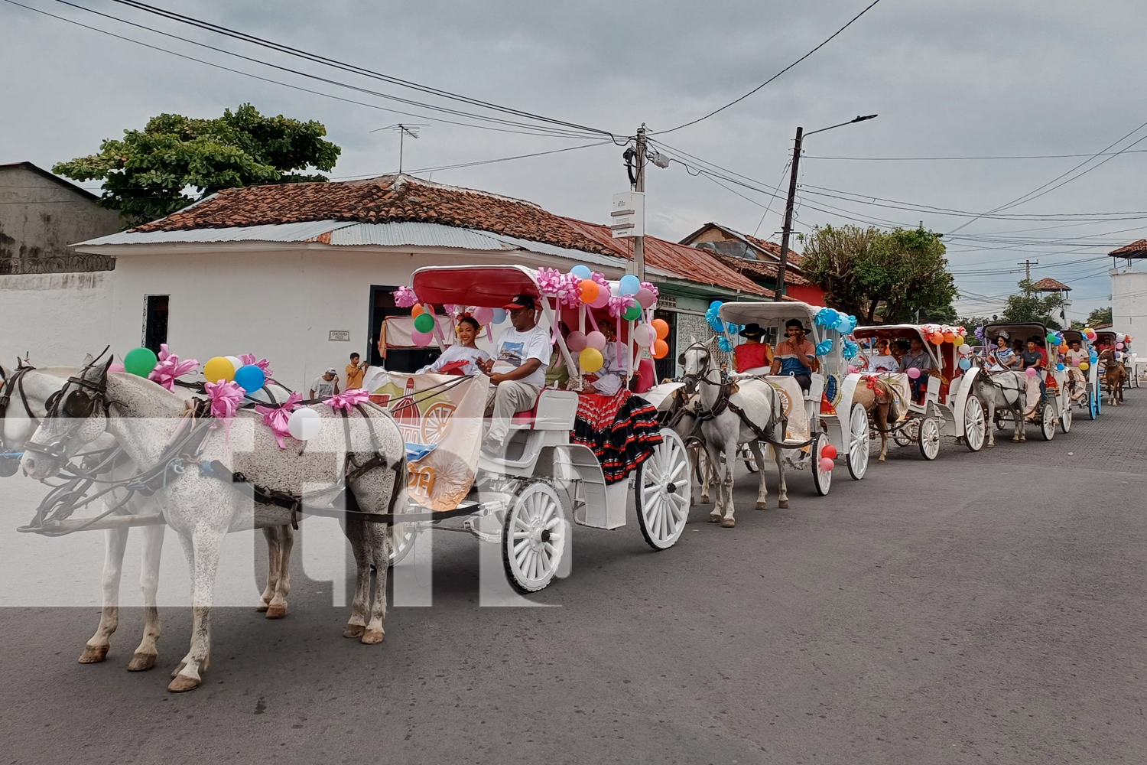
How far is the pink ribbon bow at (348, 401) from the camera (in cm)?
446.1
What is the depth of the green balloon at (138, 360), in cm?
389.0
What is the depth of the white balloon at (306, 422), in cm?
399.6
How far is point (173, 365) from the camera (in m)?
4.07
